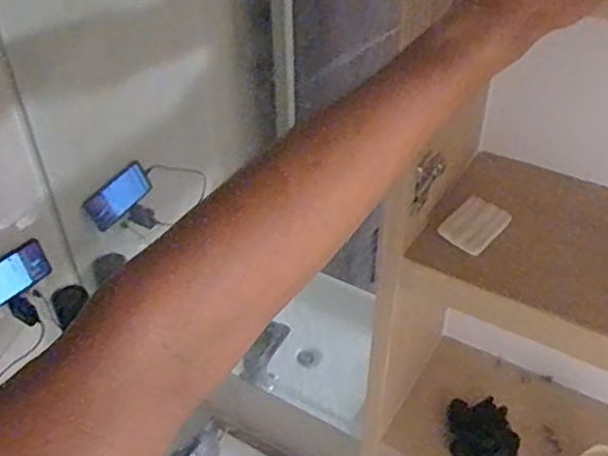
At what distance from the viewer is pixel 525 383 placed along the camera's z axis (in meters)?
0.836

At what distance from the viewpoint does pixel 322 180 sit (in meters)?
0.322

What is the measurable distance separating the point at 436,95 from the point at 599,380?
0.613m

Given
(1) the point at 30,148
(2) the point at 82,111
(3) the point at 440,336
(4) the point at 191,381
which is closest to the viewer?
(4) the point at 191,381

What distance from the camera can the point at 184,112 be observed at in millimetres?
1595

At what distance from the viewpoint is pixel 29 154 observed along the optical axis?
121.4 cm

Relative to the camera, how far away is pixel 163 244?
0.312m

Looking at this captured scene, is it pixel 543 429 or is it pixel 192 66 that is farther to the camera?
pixel 192 66

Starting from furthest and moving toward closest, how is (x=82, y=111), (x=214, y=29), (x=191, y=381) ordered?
1. (x=214, y=29)
2. (x=82, y=111)
3. (x=191, y=381)

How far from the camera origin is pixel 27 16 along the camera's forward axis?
111.4cm

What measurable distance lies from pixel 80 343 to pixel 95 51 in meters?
1.141

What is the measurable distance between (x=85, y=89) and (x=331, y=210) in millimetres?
1148

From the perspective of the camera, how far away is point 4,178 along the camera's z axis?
1.182m

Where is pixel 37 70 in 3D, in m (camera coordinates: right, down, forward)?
(-0.491, -0.290, 1.200)

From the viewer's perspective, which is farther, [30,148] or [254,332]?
[30,148]

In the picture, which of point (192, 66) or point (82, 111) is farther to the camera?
point (192, 66)

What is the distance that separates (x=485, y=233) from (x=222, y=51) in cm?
114.3

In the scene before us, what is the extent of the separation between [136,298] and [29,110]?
1.074 m

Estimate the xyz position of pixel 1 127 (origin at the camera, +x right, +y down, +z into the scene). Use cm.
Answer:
(-53.7, -17.8, 115.6)

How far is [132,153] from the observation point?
59.88 inches

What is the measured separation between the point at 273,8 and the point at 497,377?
1035 millimetres

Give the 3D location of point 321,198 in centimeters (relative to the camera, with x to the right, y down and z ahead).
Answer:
(0.9, -1.5, 32.2)

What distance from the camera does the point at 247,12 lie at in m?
1.574
